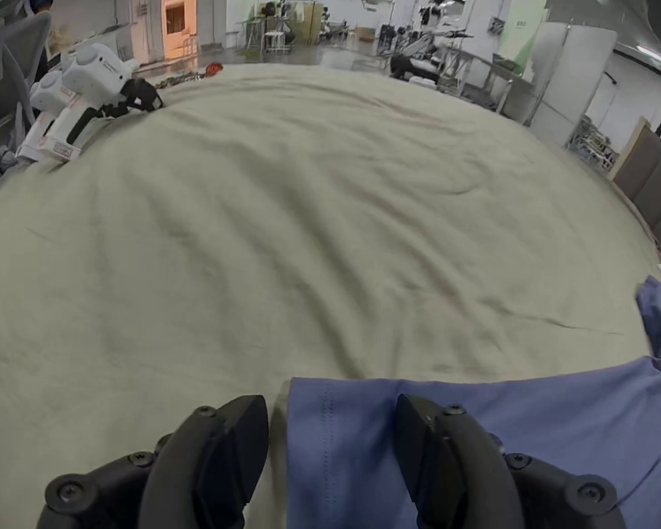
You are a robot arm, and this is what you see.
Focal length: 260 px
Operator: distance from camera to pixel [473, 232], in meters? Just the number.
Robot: 0.196
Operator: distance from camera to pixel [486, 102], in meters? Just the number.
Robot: 3.225
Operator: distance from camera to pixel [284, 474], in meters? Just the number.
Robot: 0.095
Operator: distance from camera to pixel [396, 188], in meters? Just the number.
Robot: 0.219
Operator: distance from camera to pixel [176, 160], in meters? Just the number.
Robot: 0.223
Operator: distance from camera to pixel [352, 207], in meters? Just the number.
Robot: 0.193
